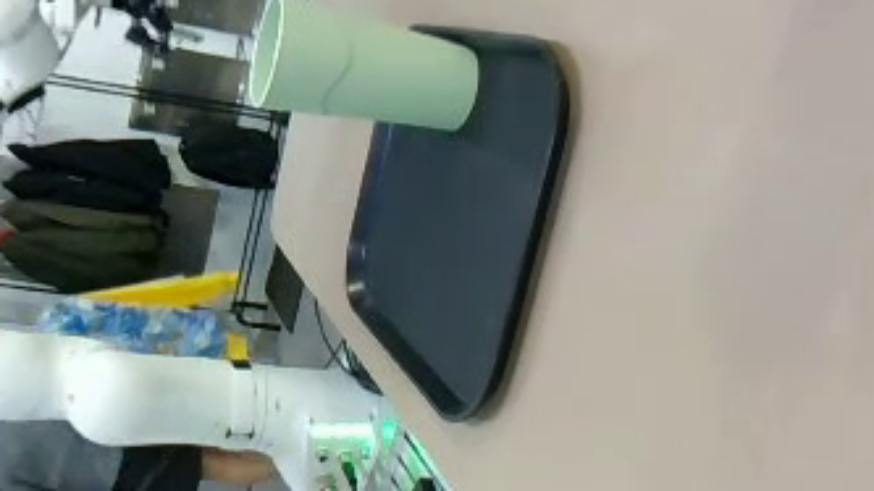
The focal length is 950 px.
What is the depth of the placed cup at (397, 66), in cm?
71.6
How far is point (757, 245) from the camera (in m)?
0.389
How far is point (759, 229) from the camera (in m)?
0.388
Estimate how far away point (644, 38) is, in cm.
49.2
